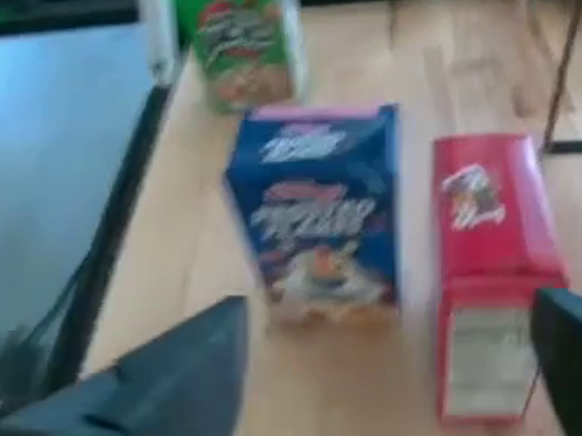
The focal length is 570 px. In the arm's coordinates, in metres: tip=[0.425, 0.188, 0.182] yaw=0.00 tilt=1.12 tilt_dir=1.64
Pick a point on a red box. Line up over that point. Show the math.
Red box: at (491, 275)
Where the gripper would land: below the picture
Error right in the picture ~ 0.032 m
Error up in the picture ~ 0.054 m
Picture right, in the arm's axes = (cos(yaw), sin(yaw)) = (cos(0.00), sin(0.00)) = (1.000, 0.000)
Picture up, in the arm's axes = (-sin(yaw), cos(yaw)) = (0.000, 1.000)
Move = error right * picture right + error up * picture up = 0.032 * (1.000, 0.000) + 0.054 * (0.000, 1.000) = (0.032, 0.054) m
Target = tip + move = (0.425, 0.188) + (0.032, 0.054) = (0.457, 0.242) m
Distance to move = sqrt(0.032**2 + 0.054**2) = 0.063 m
Lined up to begin with (within 0.02 m)? 0.063 >= 0.02, so no
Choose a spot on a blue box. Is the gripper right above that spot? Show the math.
Blue box: at (315, 211)
Where the gripper would land: below the picture
Error right in the picture ~ -0.032 m
Error up in the picture ~ 0.109 m
Picture right, in the arm's axes = (cos(yaw), sin(yaw)) = (cos(0.00), sin(0.00)) = (1.000, 0.000)
Picture up, in the arm's axes = (-sin(yaw), cos(yaw)) = (0.000, 1.000)
Move = error right * picture right + error up * picture up = -0.032 * (1.000, 0.000) + 0.109 * (0.000, 1.000) = (-0.032, 0.109) m
Target = tip + move = (0.425, 0.188) + (-0.032, 0.109) = (0.393, 0.297) m
Distance to move = sqrt((-0.032)**2 + 0.109**2) = 0.114 m
Lined up (within 0.02 m)? 0.114 >= 0.02, so no
